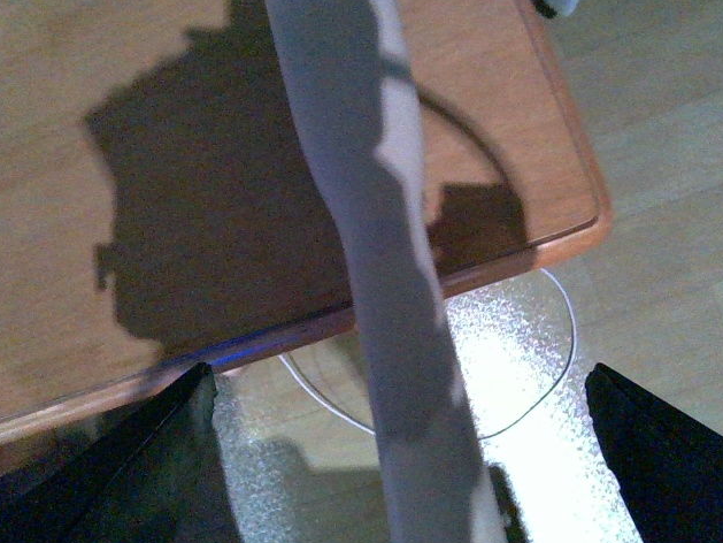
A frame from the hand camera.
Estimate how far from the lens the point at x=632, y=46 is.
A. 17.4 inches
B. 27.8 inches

B.

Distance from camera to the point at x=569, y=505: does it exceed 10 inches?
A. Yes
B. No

A.

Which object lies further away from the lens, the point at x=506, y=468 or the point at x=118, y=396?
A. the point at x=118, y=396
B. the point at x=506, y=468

B.

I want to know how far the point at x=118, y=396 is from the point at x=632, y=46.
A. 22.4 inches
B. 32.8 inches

B.

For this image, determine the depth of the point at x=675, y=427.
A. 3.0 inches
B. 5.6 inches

A.

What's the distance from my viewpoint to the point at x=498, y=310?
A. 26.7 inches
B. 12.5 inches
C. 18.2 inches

A.

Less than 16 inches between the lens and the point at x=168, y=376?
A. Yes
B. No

A.

